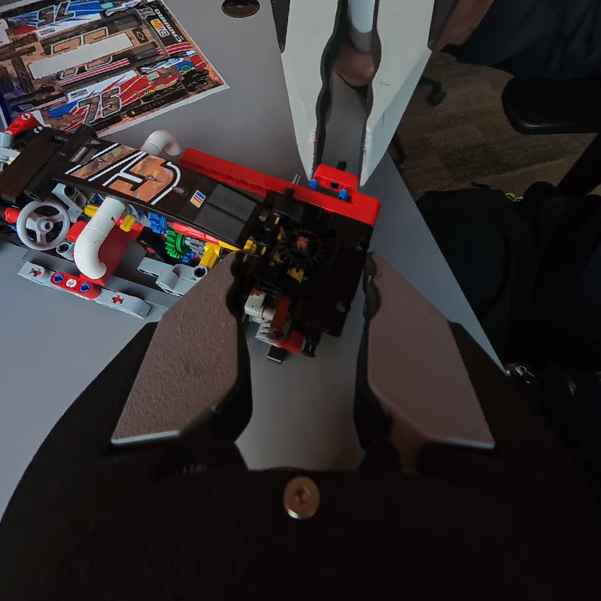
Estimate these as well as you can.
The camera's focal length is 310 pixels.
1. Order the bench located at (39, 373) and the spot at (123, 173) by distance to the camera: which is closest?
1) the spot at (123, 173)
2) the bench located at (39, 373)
1
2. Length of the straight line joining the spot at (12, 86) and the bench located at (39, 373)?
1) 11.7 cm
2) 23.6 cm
2
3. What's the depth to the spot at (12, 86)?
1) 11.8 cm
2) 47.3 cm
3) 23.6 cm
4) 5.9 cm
3
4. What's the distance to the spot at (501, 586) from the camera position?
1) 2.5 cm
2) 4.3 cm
2
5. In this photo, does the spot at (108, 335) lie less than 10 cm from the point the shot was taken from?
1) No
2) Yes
1
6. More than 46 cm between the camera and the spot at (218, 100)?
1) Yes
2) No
2
